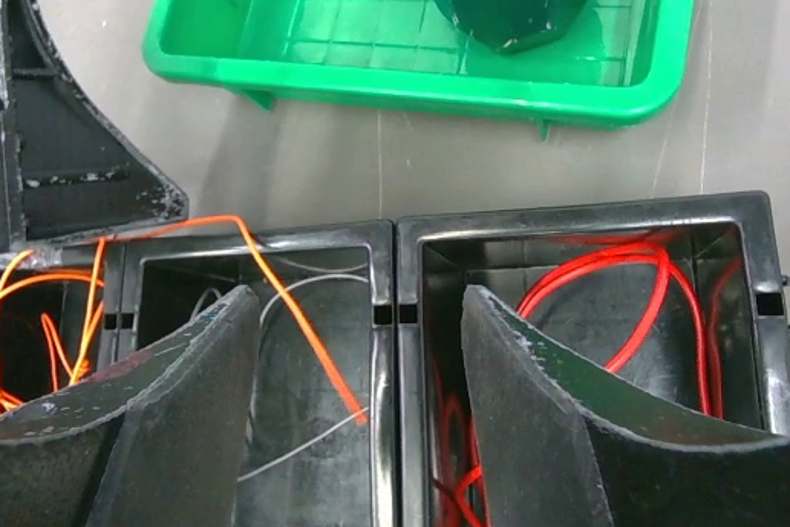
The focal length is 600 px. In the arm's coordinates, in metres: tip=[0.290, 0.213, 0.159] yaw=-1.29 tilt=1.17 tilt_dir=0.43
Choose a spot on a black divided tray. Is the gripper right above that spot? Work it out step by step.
Black divided tray: pixel (717, 236)
Spot straight below the gripper: (424, 324)
Gap right in the image ≈ 0.099 m
Gap up in the image ≈ 0.029 m
Image right, in the arm's axes = (cos(yaw), sin(yaw)) = (cos(-1.29), sin(-1.29)) = (0.277, -0.961)
Image up, in the arm's axes = (-sin(yaw), cos(yaw)) = (0.961, 0.277)
Move = gap right × image right + gap up × image up = 0.099 × (0.277, -0.961) + 0.029 × (0.961, 0.277) = (0.055, -0.087) m
Goal = tip + move = (0.290, 0.213) + (0.055, -0.087) = (0.345, 0.126) m
Distance to move = √(0.055² + (-0.087)²) = 0.103 m
Lined up (within 0.02 m)? 0.103 ≥ 0.02, so no
